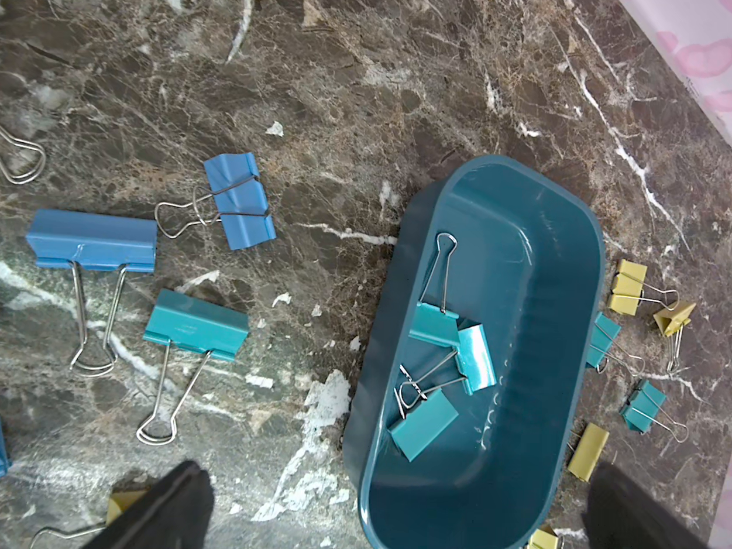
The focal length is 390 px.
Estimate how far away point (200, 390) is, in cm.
23.8
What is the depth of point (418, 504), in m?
0.287
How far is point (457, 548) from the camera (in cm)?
25.6
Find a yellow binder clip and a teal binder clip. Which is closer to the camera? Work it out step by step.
Yellow binder clip: pixel (628, 285), depth ~ 40.7 cm
Teal binder clip: pixel (192, 325), depth ~ 21.9 cm
Depths: 21.9 < 40.7
Answer: teal binder clip
